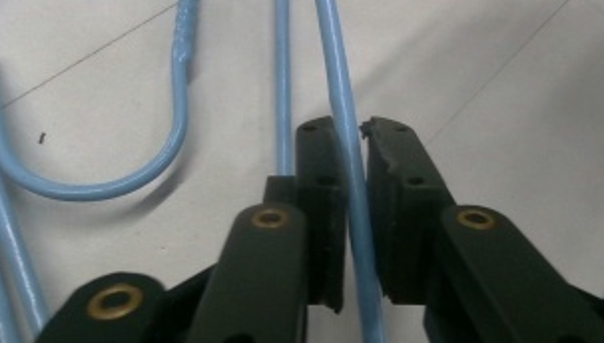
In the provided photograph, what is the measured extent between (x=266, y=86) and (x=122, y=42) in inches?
1.83

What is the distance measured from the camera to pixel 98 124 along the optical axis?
0.128 m

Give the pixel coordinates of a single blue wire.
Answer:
(351,202)

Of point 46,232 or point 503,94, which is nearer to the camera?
point 46,232

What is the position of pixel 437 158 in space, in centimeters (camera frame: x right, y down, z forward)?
(4.4, -0.4, 14.0)

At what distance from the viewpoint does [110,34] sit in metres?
0.140

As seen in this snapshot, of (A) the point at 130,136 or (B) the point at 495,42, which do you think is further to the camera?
(B) the point at 495,42

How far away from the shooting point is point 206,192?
0.125m

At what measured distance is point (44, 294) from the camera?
0.356 feet

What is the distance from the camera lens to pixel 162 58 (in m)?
0.140

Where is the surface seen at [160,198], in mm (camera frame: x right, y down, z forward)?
(-39, 8, 122)

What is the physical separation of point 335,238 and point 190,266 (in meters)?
0.053

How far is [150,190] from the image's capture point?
0.123 m

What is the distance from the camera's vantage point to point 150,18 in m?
0.145

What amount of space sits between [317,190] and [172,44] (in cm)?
8.8

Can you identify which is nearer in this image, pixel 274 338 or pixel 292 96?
pixel 274 338

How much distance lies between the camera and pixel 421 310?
120 mm

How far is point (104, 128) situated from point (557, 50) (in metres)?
0.165
